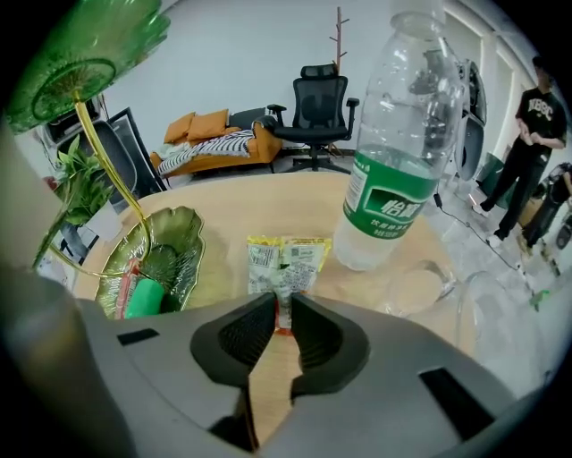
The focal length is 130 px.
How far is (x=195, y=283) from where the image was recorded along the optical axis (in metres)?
0.112

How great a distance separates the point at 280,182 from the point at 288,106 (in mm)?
1652

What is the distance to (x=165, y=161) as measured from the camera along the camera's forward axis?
1344 millimetres

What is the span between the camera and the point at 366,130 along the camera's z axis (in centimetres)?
6.6

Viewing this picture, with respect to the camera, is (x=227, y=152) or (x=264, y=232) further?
(x=227, y=152)

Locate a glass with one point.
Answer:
(421, 288)

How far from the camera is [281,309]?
0.348 ft

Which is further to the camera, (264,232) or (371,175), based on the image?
(264,232)

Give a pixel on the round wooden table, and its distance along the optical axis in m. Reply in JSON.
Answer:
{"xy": [233, 211], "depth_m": 0.245}

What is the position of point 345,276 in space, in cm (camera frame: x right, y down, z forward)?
(6.9, 5.5, 14.3)

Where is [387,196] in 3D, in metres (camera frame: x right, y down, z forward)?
(0.065, -0.020, 0.073)

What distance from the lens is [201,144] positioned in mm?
1349

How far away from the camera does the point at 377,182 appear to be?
73 millimetres

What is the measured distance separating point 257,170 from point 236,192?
1.328 m

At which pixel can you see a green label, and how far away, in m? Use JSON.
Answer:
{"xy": [390, 199], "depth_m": 0.072}

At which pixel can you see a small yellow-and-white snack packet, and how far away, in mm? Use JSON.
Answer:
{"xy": [283, 264], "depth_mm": 123}

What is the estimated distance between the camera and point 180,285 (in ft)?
0.443

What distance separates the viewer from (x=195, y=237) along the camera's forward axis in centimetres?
16.5

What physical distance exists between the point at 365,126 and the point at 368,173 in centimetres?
3.1

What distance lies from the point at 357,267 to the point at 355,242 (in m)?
0.043
